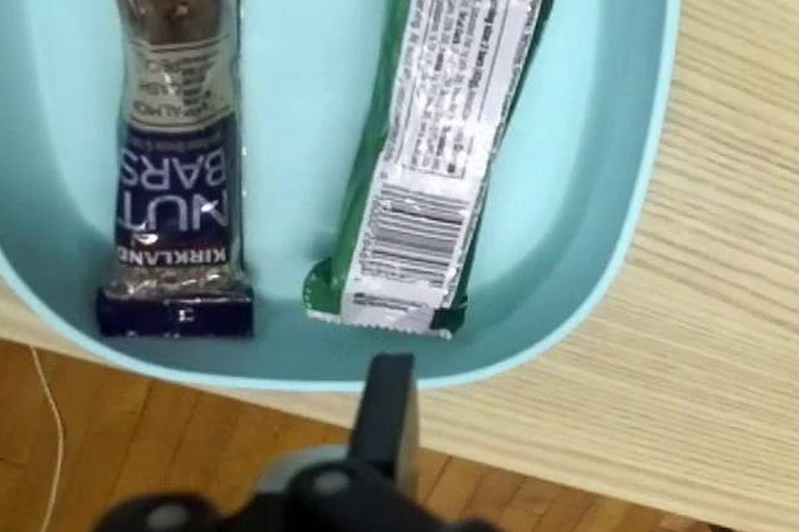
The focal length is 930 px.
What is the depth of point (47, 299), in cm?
26.7
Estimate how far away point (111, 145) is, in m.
0.273
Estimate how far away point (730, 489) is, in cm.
37.4
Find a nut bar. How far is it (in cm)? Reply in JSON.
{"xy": [173, 75], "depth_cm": 24.2}
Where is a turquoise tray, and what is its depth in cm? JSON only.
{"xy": [314, 23], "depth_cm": 26.1}
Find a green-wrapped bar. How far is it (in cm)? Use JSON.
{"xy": [439, 126], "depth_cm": 26.5}
